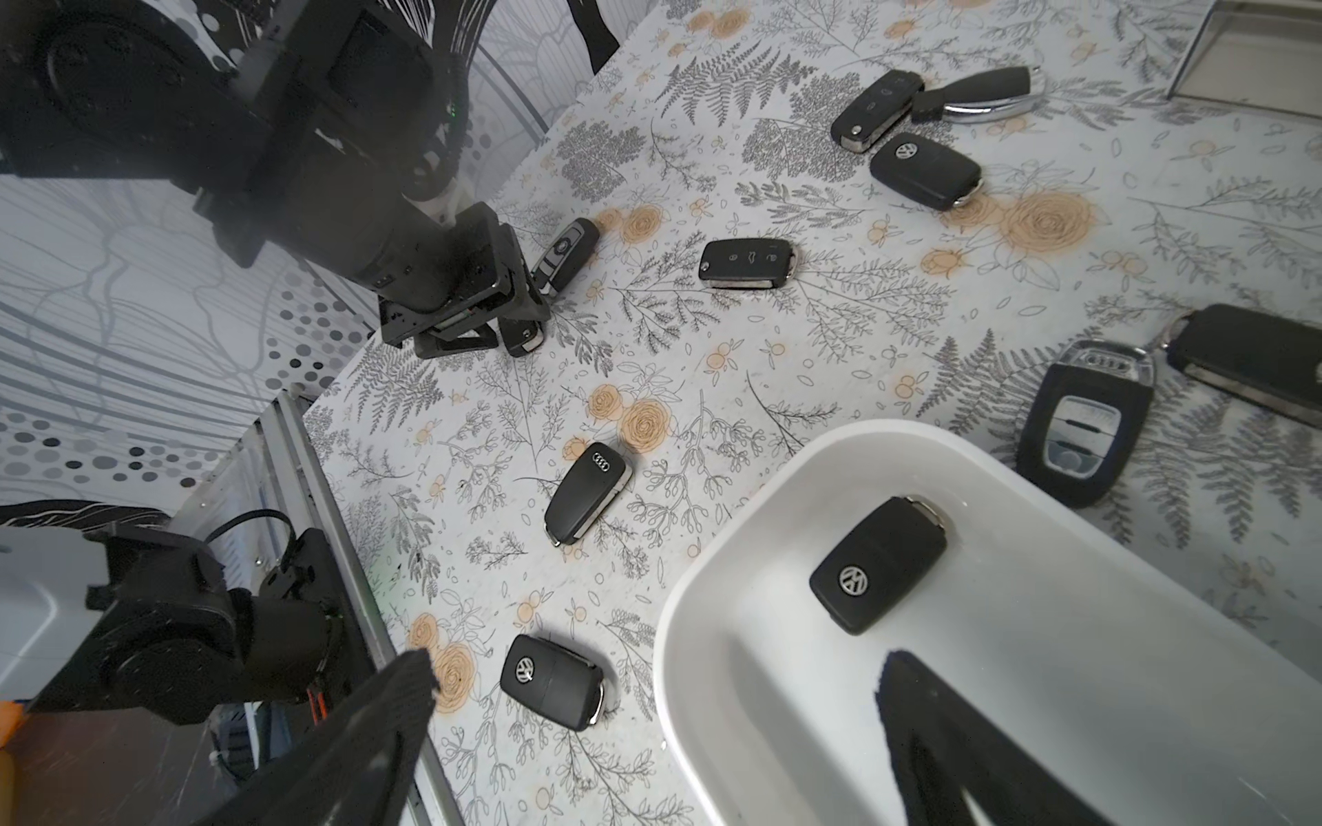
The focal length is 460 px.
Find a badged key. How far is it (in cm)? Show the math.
Pixel: (879, 565)
Edges: (828, 613), (930, 511)
Apparent span = √((930 - 828)² + (613 - 511)²) = 144 px
True span ≈ 6.6 cm
Depth = focal length · true span / apparent span = 460 · 6.6 / 144 = 21.1 cm
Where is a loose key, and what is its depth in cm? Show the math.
Pixel: (747, 263)
Edges: (699, 263), (794, 263)
Apparent span = 794 - 699 = 95 px
True span ≈ 6.6 cm
Depth = focal length · true span / apparent span = 460 · 6.6 / 95 = 32.0 cm
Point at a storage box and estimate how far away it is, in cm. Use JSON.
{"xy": [1108, 643], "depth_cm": 18.6}
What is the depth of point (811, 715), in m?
0.22
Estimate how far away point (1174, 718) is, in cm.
17.3
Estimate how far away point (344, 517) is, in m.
0.42
